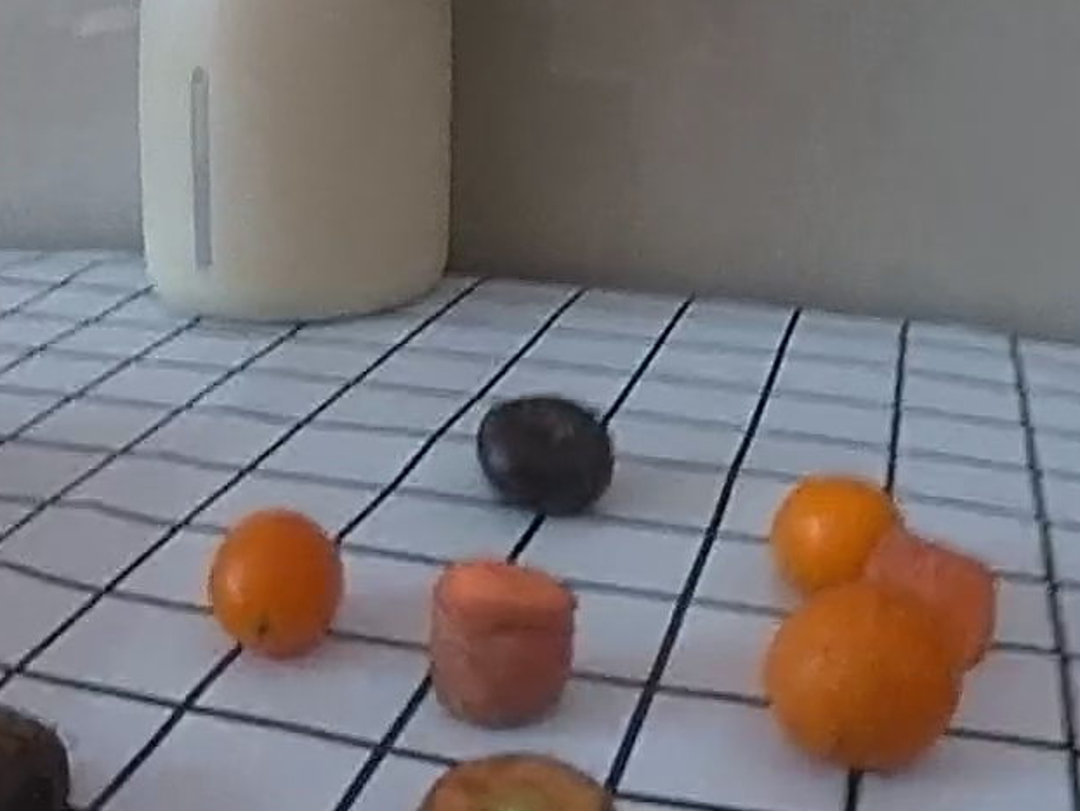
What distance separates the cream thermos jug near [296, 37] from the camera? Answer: about 451mm
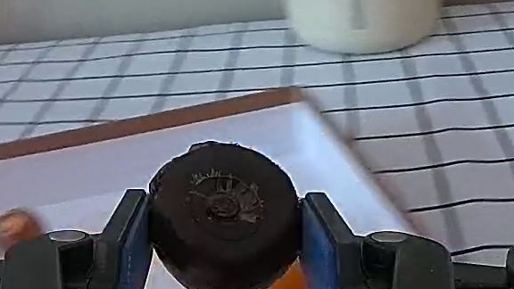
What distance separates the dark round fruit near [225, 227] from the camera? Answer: about 138mm
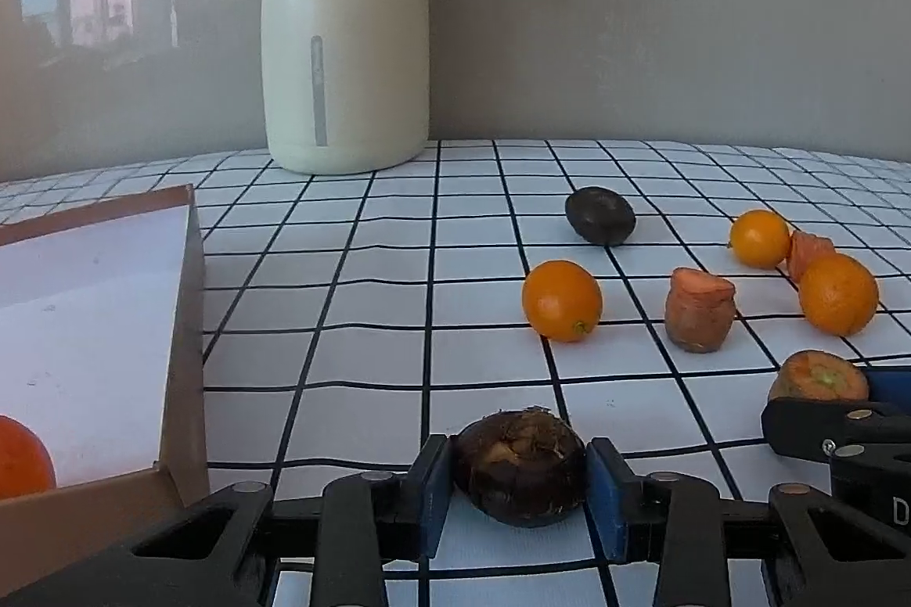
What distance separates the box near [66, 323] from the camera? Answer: about 222mm
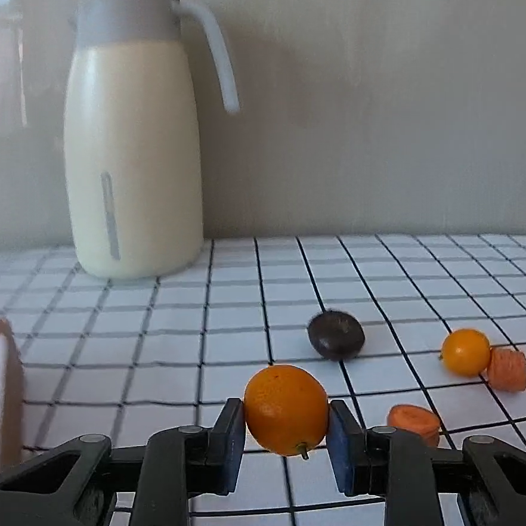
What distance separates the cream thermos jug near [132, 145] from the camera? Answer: about 343mm
